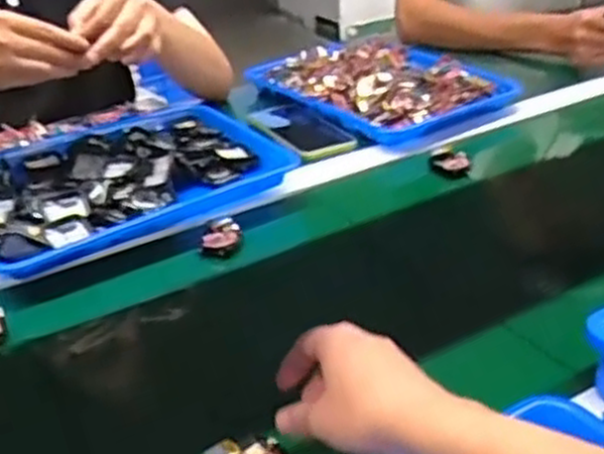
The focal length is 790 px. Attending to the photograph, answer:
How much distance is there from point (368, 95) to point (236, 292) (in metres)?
0.96

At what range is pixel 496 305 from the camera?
5.575ft

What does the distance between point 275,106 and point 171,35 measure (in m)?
0.22

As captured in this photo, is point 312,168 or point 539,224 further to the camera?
point 539,224

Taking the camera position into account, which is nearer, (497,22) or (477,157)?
(497,22)

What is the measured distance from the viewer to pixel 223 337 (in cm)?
185.4

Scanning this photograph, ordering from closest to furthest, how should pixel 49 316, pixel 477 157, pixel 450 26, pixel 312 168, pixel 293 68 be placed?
pixel 49 316, pixel 312 168, pixel 293 68, pixel 450 26, pixel 477 157

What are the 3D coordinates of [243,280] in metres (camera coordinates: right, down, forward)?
(-0.135, 0.123, 1.816)

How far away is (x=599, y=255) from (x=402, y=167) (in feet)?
2.91

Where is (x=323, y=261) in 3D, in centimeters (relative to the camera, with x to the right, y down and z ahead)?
(5.2, 8.2, 188.5)

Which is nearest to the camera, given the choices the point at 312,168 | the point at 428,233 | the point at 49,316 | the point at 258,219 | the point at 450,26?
the point at 49,316

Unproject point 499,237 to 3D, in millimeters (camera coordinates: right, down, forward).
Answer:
(411, 22, 1634)

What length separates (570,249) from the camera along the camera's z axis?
5.301ft

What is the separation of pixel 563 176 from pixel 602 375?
1.09 meters

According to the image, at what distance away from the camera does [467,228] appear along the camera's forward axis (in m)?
1.69

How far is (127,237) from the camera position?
29.34 inches

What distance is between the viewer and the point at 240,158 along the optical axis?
2.819 feet

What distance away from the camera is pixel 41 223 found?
73.6 centimetres

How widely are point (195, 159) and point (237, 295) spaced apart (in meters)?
1.05

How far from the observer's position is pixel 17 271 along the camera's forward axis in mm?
700

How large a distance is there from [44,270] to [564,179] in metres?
1.16

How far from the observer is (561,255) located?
161.7cm

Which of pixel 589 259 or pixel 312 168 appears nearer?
pixel 312 168
